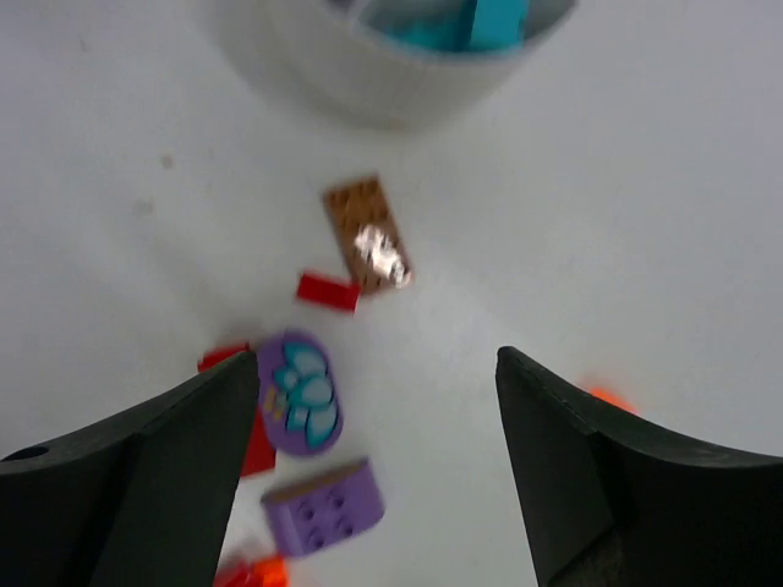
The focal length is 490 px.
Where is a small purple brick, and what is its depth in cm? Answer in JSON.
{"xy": [313, 514], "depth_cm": 24.8}
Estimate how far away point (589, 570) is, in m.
0.080
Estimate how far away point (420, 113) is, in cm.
24.8
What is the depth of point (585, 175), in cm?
30.7
